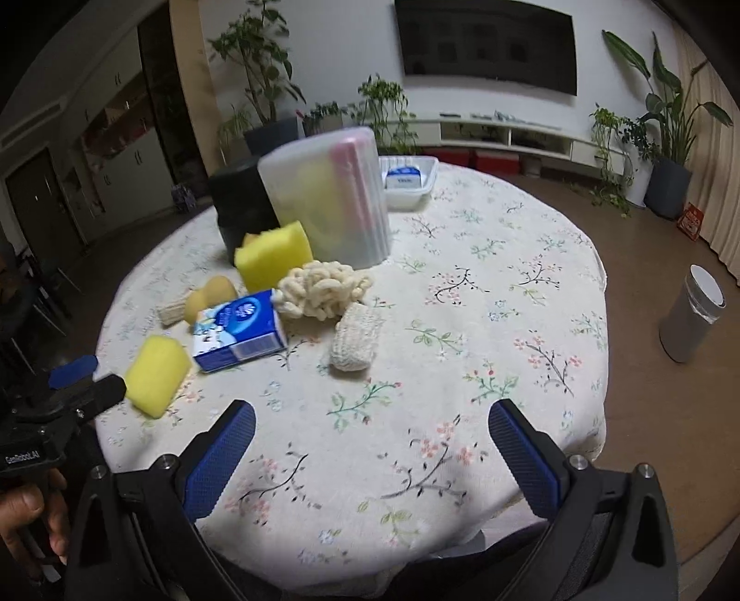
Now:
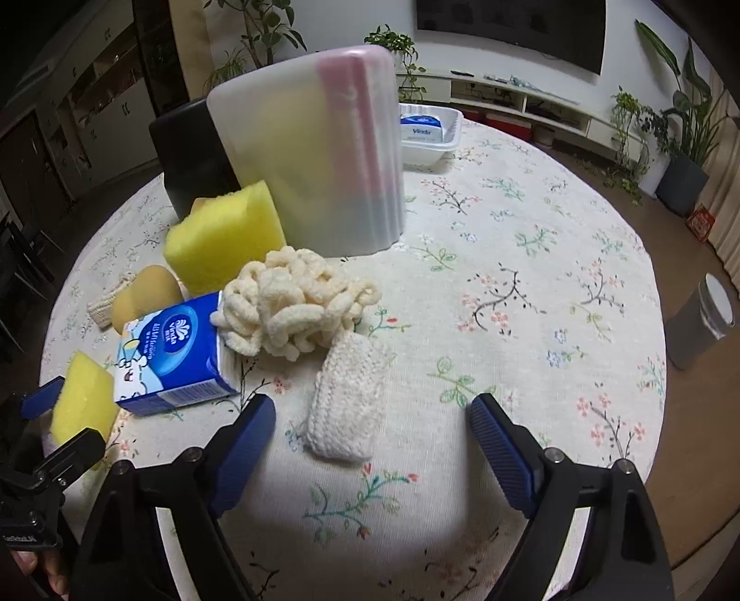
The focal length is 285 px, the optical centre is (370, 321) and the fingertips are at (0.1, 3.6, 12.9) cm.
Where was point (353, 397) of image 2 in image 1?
[358, 331]
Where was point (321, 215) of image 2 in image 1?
[335, 243]
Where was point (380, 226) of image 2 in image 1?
[373, 250]
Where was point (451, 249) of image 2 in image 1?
[422, 260]
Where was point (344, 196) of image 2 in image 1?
[349, 231]
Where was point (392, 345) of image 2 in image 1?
[383, 315]
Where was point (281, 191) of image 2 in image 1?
[309, 227]
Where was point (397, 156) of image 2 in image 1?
[382, 204]
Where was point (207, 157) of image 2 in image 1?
[253, 205]
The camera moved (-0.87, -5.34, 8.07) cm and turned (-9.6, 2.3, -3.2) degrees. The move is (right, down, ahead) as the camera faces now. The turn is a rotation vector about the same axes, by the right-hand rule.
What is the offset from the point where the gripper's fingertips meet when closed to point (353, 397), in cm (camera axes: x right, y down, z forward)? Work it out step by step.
Match in image 1: (358, 331)
Lens distortion: small
Corrected for the turn = (358, 331) rotated by (9.6, -2.3, 3.2) degrees = (347, 282)
Shift in y = 282 - 397 = -115 px
Pixels from centre = 282 - 321 = -39 px
Depth = (focal length * move down - pixels from centre * move ahead) / shift = (285 * (-5.34) - (-39) * 8.07) / (-115) = (-1521.9 - (-314.73)) / (-115) = -1207.17 / (-115) = 10.5 cm
Right of the camera = (x - centre x) * depth / focal length = (353 - 370) * 10.5 / 285 = -0.6 cm
Down from the camera = (y - centre y) * depth / focal length = (397 - 321) * 10.5 / 285 = 2.8 cm
From the fingertips = (right, down, depth) - fingertips = (-0.6, 2.8, 10.5) - (0.1, 3.6, 12.9) = (-0.7, -0.8, -2.4) cm
Would closing now pinch that exact spot? maybe
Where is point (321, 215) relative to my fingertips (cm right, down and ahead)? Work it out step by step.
Match in image 1: (335, 243)
Lens distortion: too large to triangulate
Depth ~ 15.5 cm
Right of the camera ~ -2.8 cm
Down from the camera ~ -6.2 cm
From the fingertips = (right, down, depth) - fingertips = (-2.8, -6.2, 15.5) - (0.1, 3.6, 12.9) = (-2.9, -9.8, 2.6) cm
Would closing now pinch that exact spot? no
